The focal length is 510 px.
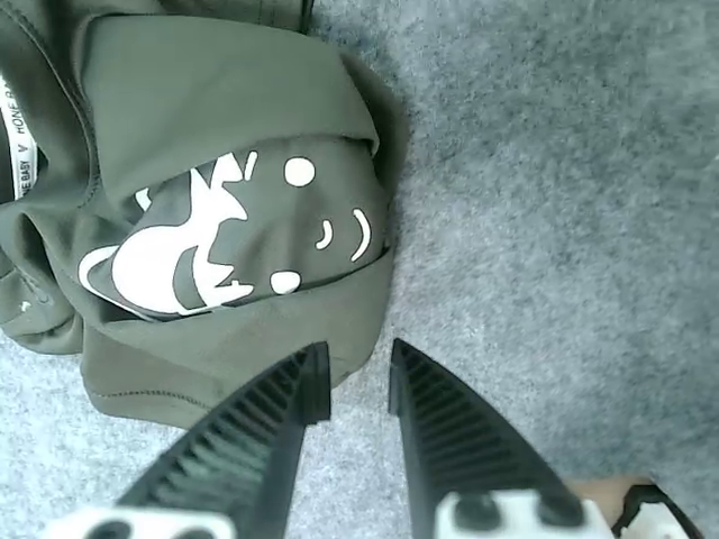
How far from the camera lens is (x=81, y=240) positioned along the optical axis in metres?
0.190

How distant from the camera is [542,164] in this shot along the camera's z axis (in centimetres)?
20.4

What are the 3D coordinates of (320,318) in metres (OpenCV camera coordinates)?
(-0.014, 0.018, 0.193)

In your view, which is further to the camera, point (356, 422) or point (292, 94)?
point (356, 422)

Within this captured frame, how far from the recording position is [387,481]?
0.244 m

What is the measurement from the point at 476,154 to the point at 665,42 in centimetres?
7.8

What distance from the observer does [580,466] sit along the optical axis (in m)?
0.227

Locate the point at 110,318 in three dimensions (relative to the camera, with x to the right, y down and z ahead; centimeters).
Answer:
(-9.4, 1.8, 19.4)

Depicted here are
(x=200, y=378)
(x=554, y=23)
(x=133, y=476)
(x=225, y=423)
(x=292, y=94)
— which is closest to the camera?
(x=225, y=423)

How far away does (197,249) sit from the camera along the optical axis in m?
0.180

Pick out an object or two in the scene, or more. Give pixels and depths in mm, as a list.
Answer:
- olive shirt [225, 111]: 172 mm

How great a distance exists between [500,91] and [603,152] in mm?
47

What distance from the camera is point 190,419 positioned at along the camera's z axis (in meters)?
0.242

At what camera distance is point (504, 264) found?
0.703 feet

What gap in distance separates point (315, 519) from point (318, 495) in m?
0.013

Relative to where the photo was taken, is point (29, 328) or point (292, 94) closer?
point (292, 94)

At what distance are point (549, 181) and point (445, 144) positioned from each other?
0.146 feet

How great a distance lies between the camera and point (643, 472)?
22.5cm
